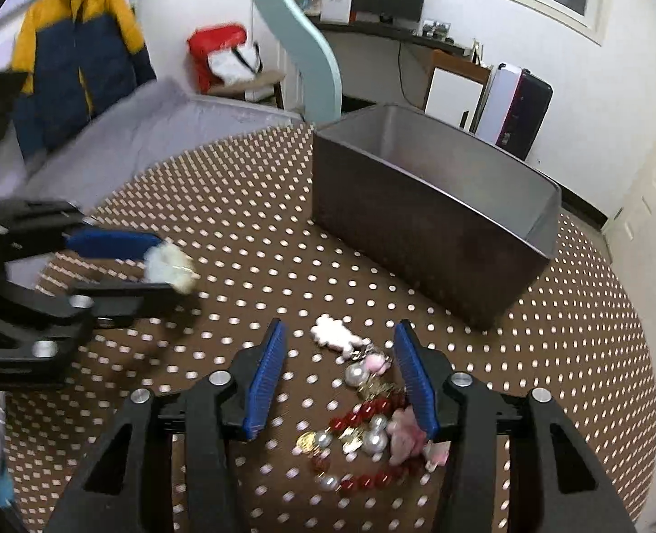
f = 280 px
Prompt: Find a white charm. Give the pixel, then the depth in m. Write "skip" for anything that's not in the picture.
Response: (330, 332), 0.133 meters

